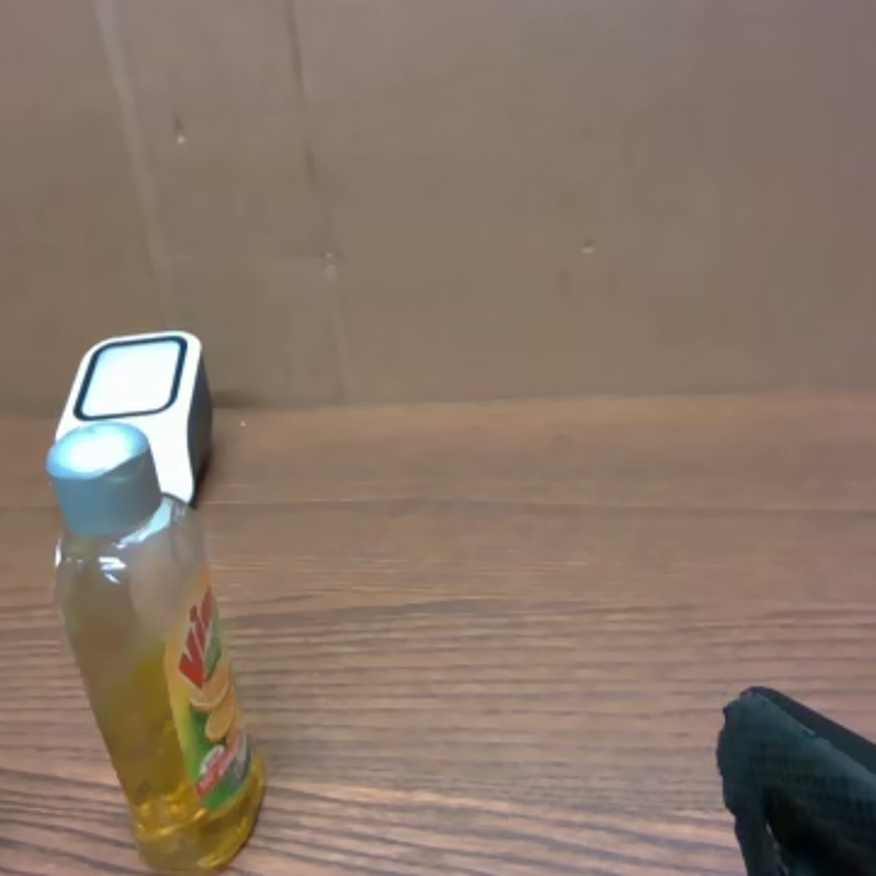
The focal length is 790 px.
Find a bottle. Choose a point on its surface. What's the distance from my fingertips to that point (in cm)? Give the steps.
Where the fingertips would meet: pixel (344, 723), depth ≈ 9.5 cm
Bottle: pixel (135, 585), depth ≈ 24.2 cm
Ahead = object depth − fingertip depth = 24.2 − 9.5 = 14.7 cm
Right of the fingertips ≈ -6.4 cm
Down from the fingertips ≈ 1.2 cm
Straight-line distance = √(ahead² + right² + down²) = √(14.7² + (-6.4)² + 1.2²) = 16.1 cm
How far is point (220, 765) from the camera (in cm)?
27.2
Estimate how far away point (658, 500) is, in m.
0.466
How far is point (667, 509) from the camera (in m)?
0.454
